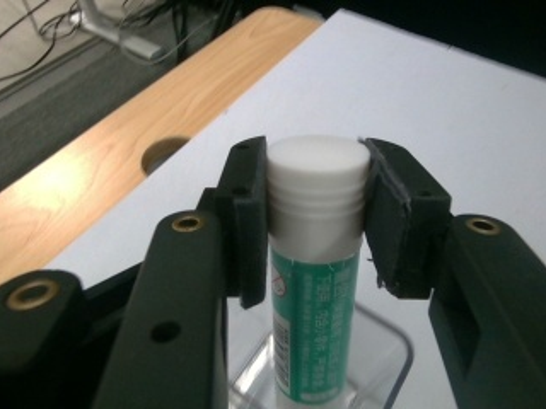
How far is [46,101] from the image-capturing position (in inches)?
52.55

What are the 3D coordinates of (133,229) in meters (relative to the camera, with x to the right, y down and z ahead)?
(-0.091, 0.016, 0.246)

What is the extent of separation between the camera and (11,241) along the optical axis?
10.46 inches

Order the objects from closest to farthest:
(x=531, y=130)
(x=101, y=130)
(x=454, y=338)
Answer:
(x=454, y=338) < (x=531, y=130) < (x=101, y=130)

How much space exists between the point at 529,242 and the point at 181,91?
0.312m

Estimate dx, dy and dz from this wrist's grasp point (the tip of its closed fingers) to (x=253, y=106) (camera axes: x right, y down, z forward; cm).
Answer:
(-2.6, -7.8, 20.5)

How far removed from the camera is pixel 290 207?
9.6 centimetres

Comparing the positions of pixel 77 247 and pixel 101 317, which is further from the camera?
pixel 77 247

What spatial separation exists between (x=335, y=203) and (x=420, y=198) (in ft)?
0.079

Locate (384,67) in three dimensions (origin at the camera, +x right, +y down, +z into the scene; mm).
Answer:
(105, -129, 341)

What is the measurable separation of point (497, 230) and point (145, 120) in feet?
1.033

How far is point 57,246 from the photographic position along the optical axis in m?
0.262

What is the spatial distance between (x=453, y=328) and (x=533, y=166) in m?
0.258

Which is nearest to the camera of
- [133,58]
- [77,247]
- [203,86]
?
[77,247]

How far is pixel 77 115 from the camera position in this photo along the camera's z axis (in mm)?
1290

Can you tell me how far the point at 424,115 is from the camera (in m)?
0.302

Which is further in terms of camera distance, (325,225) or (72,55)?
(72,55)

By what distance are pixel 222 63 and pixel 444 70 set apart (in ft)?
0.710

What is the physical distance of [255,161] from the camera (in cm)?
9.4

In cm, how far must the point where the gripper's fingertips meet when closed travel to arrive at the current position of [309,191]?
1.4

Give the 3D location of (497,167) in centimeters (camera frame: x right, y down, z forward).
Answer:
(16.7, -2.7, 26.6)

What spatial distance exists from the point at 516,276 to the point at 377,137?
0.788ft

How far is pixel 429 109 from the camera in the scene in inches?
12.02

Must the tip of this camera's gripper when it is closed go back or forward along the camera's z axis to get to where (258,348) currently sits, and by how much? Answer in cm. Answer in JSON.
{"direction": "forward", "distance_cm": 9.1}

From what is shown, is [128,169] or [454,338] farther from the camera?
[128,169]

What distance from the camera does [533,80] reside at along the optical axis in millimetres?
325

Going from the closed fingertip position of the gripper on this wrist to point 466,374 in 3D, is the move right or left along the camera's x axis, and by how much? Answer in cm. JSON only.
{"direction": "right", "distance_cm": 2.6}
